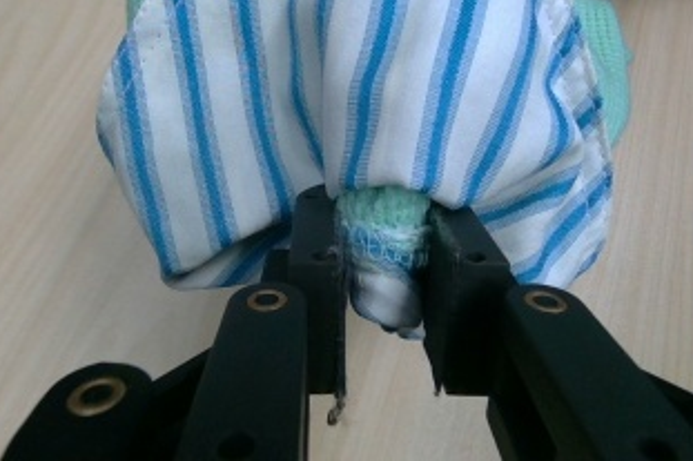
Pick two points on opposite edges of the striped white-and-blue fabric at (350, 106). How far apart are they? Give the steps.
Actual size ≈ 10.0 cm
Edge pixels: (99, 108), (600, 105)
Size in the image = √((600 − 99)² + (108 − 105)²) = 501 px
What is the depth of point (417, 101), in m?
0.09
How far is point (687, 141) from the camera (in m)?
0.26
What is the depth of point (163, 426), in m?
0.06
